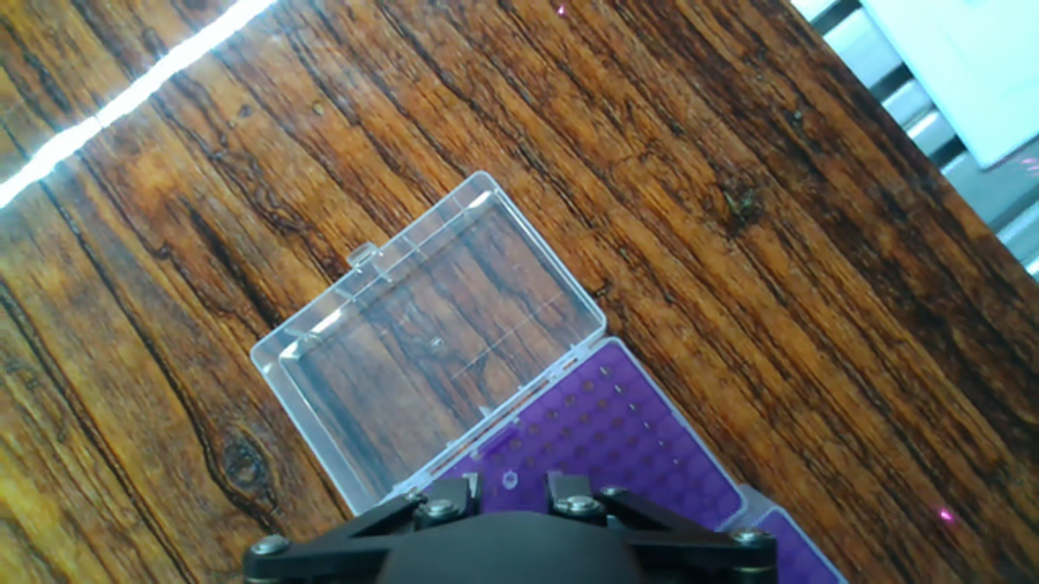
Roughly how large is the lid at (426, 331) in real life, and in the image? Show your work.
Physical size ~ 13.5 cm
Edge pixels: (299, 427), (544, 244)
Size in the image = sqrt((544 - 299)**2 + (427 - 244)**2) = 306 px
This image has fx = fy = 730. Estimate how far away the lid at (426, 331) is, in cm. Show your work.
Depth = focal length * physical size / size in the image = 730 * 13.5 / 306 = 32.2 cm
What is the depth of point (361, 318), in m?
0.33
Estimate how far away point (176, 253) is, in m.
0.33
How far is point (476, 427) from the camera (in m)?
0.32
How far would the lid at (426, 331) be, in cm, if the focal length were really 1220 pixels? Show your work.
Depth = focal length * physical size / size in the image = 1220 * 13.5 / 306 = 53.8 cm
